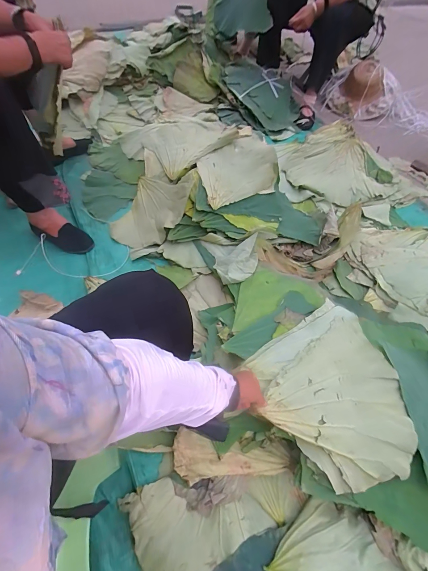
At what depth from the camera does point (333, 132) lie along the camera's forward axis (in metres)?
1.24

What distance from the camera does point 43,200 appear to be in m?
0.85

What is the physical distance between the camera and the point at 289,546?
58.1cm

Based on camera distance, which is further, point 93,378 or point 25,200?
point 25,200

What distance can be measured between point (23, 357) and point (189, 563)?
0.62 metres

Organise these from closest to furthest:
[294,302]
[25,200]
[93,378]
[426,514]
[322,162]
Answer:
[93,378] < [426,514] < [294,302] < [25,200] < [322,162]

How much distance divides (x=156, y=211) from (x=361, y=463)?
92.4 cm

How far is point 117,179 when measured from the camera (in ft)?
3.84

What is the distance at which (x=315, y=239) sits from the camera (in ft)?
3.14

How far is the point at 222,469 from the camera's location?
0.63 m

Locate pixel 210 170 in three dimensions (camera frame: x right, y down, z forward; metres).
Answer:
(-0.011, -0.377, 0.948)

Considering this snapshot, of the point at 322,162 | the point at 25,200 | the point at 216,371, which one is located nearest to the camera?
the point at 216,371

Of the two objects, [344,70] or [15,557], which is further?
[344,70]

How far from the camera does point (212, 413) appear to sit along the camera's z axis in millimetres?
420

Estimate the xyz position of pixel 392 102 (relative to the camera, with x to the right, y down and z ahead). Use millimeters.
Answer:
(918, -941, 1487)

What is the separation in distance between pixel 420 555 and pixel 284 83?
6.014 ft

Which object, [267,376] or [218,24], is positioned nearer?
[267,376]

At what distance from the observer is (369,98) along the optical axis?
147.0cm

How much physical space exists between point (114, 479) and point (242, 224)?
75.7 centimetres

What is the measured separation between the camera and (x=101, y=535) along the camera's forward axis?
58.3cm

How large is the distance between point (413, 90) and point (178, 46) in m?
1.34

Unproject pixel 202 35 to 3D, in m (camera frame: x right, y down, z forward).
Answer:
(-0.057, -1.249, 1.441)

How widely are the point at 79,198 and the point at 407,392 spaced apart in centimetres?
123.5
